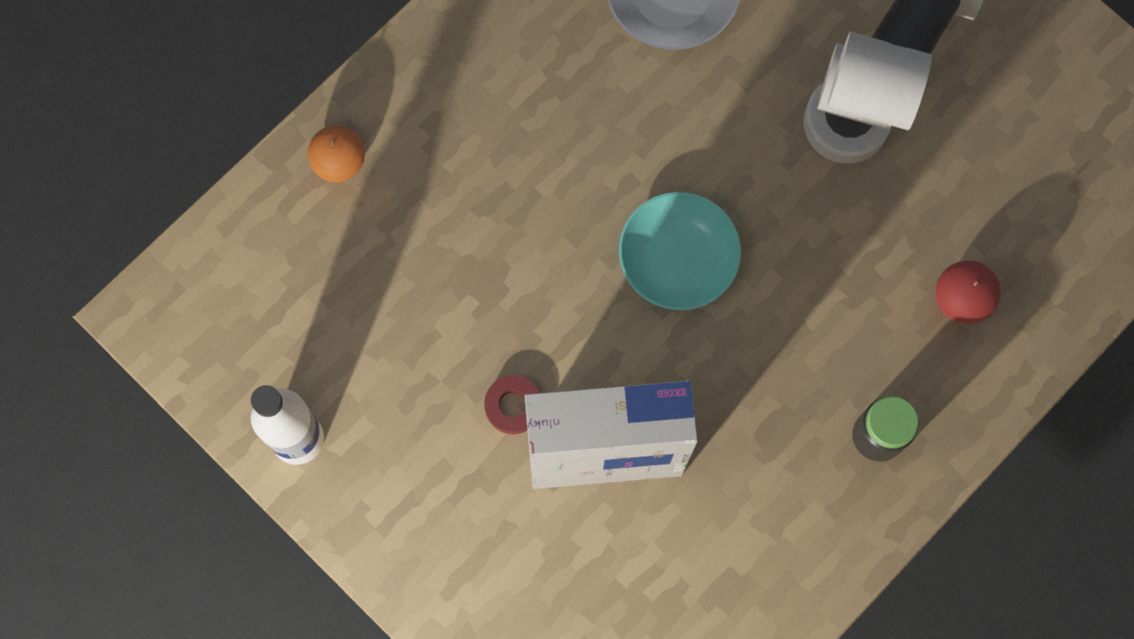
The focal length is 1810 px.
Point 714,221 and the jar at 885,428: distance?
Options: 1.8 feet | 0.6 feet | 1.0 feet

1.0 feet

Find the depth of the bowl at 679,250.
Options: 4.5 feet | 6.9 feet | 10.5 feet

6.9 feet

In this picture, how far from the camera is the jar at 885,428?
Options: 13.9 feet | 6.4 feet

6.4 feet

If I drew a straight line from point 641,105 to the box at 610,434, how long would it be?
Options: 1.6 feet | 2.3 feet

1.6 feet

